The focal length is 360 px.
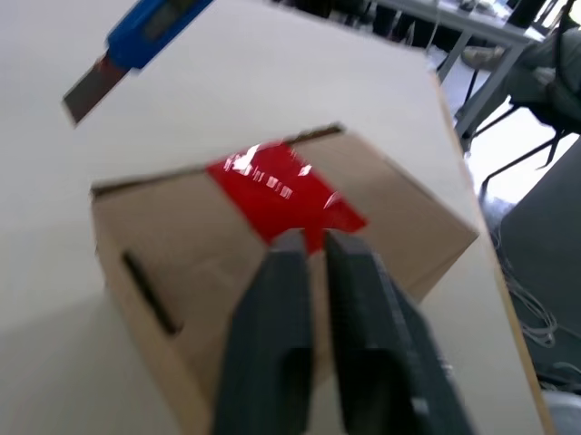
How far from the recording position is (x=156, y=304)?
0.102 meters

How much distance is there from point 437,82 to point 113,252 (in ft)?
1.486

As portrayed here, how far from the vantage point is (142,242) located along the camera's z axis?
11.5 centimetres

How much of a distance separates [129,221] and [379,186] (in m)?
0.110

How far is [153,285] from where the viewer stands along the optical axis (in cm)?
10.6

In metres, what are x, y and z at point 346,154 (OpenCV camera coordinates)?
(0.028, -0.033, 0.183)

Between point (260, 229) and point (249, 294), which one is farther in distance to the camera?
point (260, 229)

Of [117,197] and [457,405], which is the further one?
[117,197]

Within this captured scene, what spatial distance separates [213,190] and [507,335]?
0.574 ft

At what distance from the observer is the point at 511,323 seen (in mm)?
200

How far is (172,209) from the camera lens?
0.128 metres

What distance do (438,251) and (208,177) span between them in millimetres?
98

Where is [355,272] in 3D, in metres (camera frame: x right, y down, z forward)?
(0.013, 0.011, 0.071)

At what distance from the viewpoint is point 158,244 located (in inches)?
4.54

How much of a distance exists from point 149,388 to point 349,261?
10.4cm

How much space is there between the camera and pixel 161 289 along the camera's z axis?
10.5 cm

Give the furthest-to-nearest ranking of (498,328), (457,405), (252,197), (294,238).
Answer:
(498,328), (252,197), (294,238), (457,405)

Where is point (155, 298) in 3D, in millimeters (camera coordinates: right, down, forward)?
(-39, 23, 103)

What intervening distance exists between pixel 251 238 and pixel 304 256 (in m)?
0.047

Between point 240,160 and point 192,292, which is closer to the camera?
point 192,292

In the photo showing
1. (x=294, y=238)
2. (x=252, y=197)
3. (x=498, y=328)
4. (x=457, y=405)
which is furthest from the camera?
(x=498, y=328)

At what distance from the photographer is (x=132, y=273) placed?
10.8cm

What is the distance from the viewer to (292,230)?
0.107 metres
